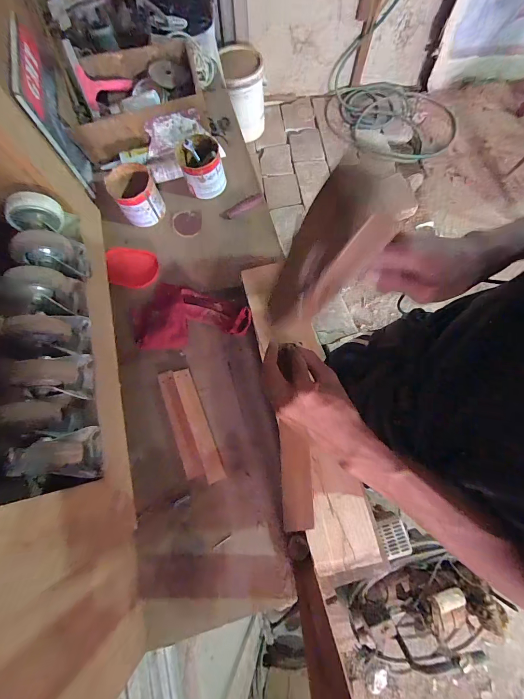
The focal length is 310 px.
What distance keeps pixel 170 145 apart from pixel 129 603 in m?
0.99

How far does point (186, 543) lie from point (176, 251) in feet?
2.08

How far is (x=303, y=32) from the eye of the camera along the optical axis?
5.043ft

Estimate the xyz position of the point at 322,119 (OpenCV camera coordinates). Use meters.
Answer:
(0.386, -1.461, 1.838)

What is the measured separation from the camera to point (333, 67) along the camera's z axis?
172.3cm

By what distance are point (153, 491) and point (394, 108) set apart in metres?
2.52

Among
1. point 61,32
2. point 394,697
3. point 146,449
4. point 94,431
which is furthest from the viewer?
point 394,697

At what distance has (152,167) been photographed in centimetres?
77.0

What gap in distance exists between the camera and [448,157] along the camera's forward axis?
1.78 meters

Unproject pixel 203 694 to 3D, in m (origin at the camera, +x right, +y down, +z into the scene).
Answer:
(-0.126, 0.748, 0.733)

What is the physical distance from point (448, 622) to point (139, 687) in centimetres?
85.6

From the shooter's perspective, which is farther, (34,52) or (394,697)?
(394,697)

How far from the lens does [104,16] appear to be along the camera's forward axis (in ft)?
2.49

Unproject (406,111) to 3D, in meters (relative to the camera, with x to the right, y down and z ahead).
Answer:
(0.956, -1.583, 1.901)

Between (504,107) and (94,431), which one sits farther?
(504,107)

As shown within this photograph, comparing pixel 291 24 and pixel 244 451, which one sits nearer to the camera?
pixel 244 451

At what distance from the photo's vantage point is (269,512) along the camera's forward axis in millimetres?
620

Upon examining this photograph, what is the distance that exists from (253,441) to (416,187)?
1.86 metres

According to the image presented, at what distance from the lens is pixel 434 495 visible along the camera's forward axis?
0.32 m

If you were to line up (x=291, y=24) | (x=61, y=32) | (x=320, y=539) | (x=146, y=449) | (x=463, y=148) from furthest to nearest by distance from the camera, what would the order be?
(x=463, y=148), (x=291, y=24), (x=61, y=32), (x=146, y=449), (x=320, y=539)

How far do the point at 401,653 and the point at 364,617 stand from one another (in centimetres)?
12.7

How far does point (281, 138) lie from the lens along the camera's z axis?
182.7 cm

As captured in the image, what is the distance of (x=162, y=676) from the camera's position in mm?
686
